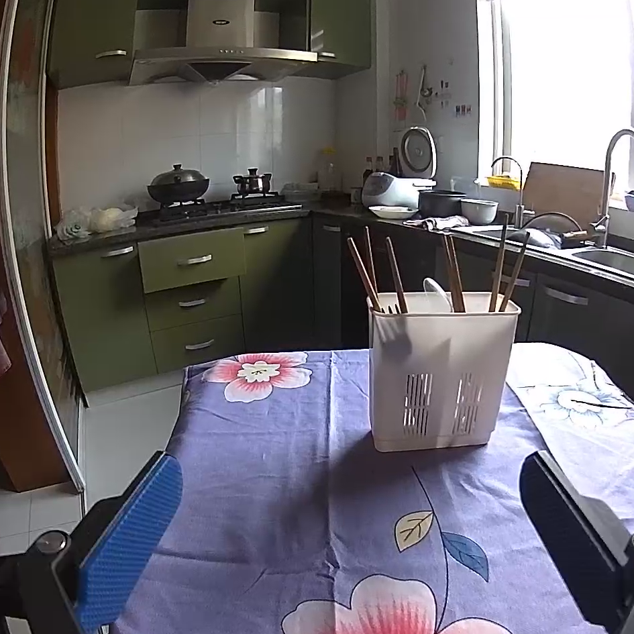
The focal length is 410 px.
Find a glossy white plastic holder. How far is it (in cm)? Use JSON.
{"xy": [437, 364], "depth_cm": 39.1}
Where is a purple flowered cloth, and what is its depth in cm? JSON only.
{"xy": [344, 606], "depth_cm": 26.3}
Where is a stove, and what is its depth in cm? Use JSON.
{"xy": [243, 206], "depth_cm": 201.5}
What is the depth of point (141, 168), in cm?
195.5
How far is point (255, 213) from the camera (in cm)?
188.7
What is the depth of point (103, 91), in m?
1.661
